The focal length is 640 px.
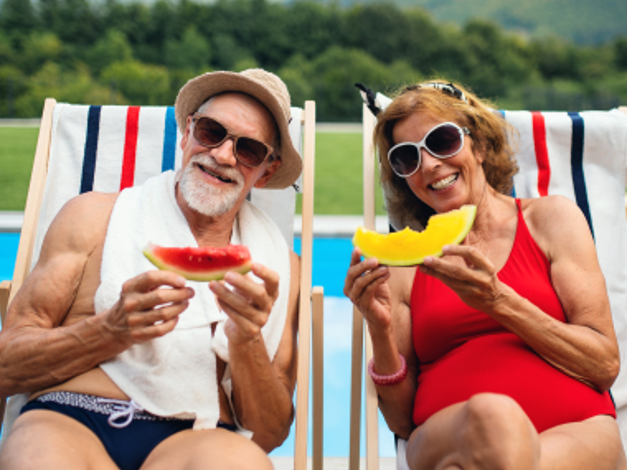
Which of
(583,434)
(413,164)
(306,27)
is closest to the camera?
(583,434)

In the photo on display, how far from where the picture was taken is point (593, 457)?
2.10 m

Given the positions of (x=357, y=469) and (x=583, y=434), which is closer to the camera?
(x=583, y=434)

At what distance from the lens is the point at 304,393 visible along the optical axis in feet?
8.31

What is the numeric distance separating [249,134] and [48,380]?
1.15 metres

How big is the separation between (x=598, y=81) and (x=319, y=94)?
28101 millimetres

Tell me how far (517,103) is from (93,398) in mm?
37014

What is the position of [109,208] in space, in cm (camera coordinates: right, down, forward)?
(-82, -11, 261)

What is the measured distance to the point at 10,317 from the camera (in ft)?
7.75

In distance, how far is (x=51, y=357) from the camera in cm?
223

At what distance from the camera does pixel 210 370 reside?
2.36 metres

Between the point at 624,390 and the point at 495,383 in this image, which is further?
the point at 624,390

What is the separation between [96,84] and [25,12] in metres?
11.5

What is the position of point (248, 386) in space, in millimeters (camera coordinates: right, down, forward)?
(-225, 526, 2278)

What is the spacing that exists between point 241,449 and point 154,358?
0.47m

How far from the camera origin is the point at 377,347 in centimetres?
242

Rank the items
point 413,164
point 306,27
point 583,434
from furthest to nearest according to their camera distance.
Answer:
point 306,27 > point 413,164 > point 583,434

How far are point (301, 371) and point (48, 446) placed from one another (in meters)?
0.92

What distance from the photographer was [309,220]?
2.94m

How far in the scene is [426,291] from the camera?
2569 millimetres

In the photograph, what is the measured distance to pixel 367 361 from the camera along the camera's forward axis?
2.59m

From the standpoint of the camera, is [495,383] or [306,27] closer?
[495,383]

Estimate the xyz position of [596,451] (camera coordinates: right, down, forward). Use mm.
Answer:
(933, 710, 2121)
